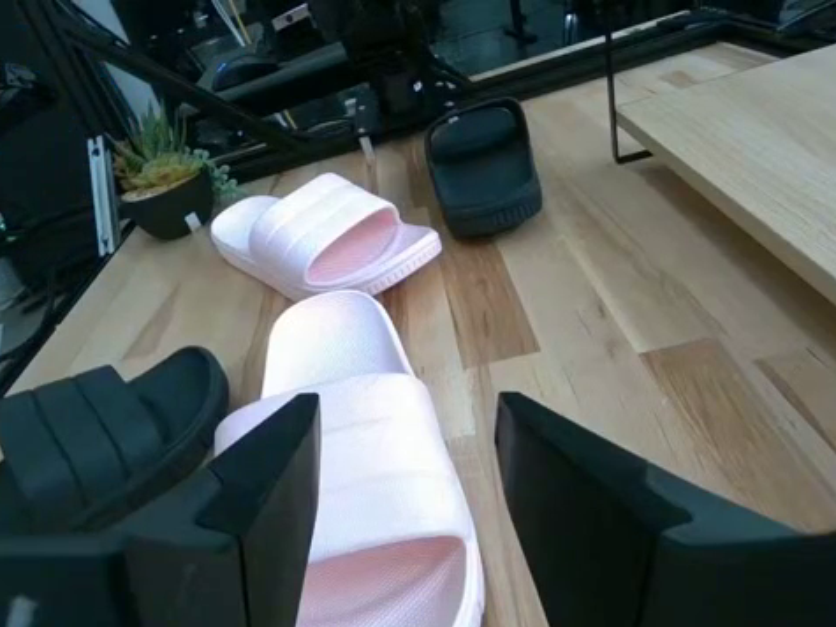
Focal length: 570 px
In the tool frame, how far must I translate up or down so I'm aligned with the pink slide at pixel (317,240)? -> 1.4 inches down
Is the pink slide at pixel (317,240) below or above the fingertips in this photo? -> above
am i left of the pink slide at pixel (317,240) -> nope
